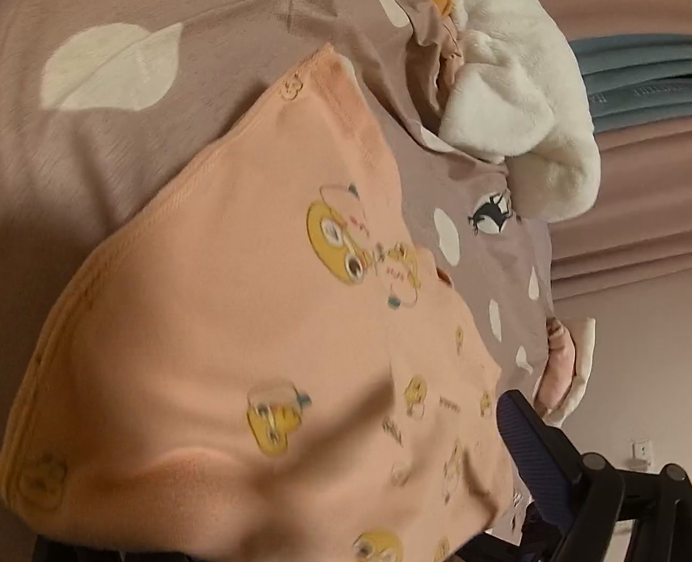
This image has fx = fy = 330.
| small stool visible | No |
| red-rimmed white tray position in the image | No red-rimmed white tray in view |
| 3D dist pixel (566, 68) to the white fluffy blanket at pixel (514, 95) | 12.2cm |
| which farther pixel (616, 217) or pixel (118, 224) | Pixel (616, 217) |
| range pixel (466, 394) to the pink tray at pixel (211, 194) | Can't see any pink tray |
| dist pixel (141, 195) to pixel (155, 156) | 1.8cm |
